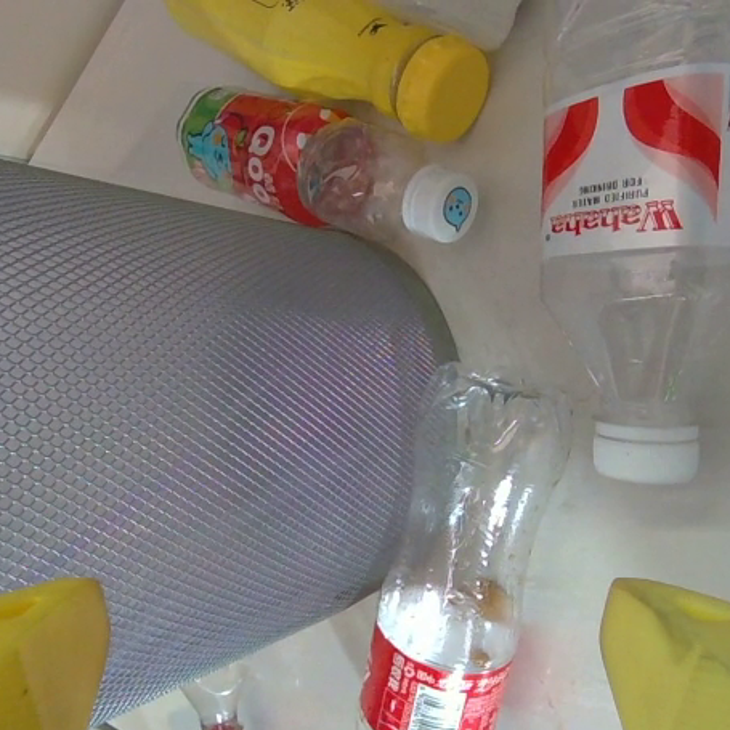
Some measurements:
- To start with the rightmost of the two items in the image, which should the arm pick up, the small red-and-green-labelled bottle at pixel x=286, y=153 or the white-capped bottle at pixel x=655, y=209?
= the white-capped bottle
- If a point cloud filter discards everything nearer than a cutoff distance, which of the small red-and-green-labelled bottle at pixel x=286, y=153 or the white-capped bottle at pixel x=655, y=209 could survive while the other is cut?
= the small red-and-green-labelled bottle
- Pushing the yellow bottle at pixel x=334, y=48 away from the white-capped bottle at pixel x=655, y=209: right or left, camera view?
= left
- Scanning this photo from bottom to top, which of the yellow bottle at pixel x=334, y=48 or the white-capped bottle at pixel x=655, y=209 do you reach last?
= the yellow bottle
